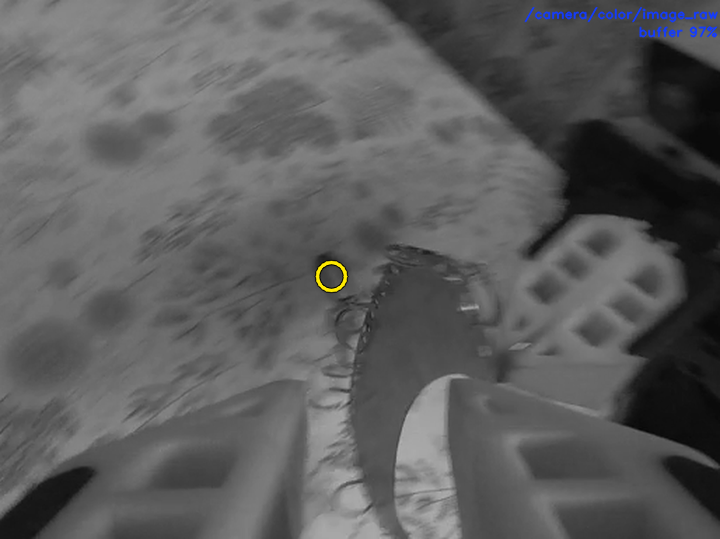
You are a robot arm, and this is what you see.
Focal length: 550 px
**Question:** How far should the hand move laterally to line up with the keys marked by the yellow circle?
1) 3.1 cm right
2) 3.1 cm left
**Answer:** 2

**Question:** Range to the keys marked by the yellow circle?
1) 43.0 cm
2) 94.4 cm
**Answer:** 1

